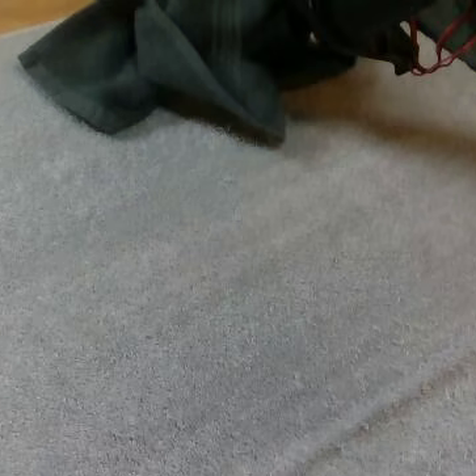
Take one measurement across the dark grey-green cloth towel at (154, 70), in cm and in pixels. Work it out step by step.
Real span ~ 25.4 cm
Edges: (28, 70), (341, 70)
Span in pixels = 341 - 28 = 313 px
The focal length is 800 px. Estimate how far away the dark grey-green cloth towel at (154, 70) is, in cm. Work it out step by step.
Depth = focal length * real span / span in pixels = 800 * 25.4 / 313 = 64.9 cm
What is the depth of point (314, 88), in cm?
66.3
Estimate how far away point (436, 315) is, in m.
0.517
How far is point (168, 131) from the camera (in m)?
0.597
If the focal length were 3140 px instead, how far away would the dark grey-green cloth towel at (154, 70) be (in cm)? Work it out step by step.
Depth = focal length * real span / span in pixels = 3140 * 25.4 / 313 = 254.8 cm
